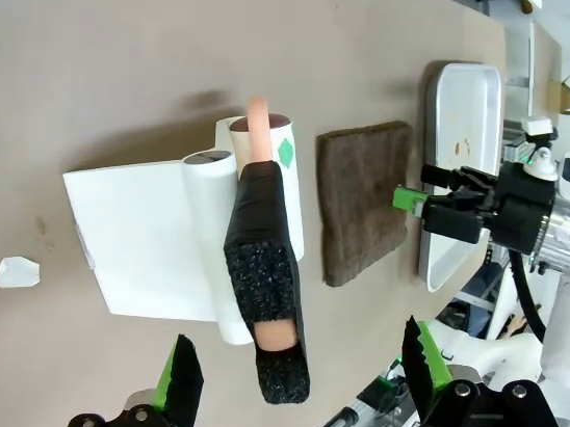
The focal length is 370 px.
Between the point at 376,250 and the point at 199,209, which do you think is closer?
the point at 199,209

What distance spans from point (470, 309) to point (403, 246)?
2.014m

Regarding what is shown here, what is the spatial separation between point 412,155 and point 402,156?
0.155 ft

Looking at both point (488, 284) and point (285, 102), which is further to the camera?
point (488, 284)

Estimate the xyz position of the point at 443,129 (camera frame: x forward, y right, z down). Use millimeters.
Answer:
(533, 242, -132)

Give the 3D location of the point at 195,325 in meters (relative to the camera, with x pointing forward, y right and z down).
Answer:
(0.295, -0.075, 0.092)

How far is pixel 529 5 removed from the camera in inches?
107.07

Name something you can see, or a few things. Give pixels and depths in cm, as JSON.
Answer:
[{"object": "black foam handle", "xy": [267, 287], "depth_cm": 12.1}]

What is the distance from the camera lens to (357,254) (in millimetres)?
419

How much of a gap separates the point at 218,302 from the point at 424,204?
0.777 ft

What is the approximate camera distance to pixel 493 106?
651 mm

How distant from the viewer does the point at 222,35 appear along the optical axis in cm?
25.0

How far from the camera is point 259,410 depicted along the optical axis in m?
0.386

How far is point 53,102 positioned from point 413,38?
0.409m

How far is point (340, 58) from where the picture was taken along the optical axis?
1.116ft

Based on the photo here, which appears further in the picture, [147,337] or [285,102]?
[285,102]

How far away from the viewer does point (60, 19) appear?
171 mm

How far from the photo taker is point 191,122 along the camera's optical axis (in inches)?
9.93
